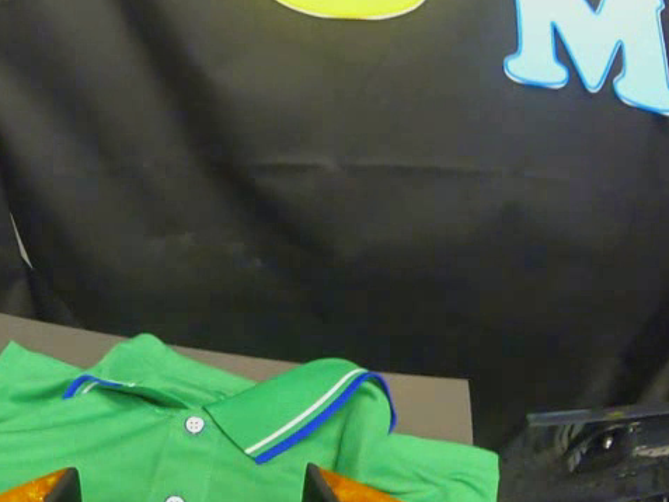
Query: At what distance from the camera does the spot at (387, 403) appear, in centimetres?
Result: approximately 22.6 centimetres
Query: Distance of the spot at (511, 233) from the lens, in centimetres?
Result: approximately 80.4 centimetres
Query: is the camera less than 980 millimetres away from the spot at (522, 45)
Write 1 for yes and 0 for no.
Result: 1
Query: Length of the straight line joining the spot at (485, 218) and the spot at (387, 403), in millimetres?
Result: approximately 640 millimetres
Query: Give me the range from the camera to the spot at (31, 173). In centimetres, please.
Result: approximately 64.7 centimetres
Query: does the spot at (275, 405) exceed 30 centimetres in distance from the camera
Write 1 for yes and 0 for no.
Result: 0
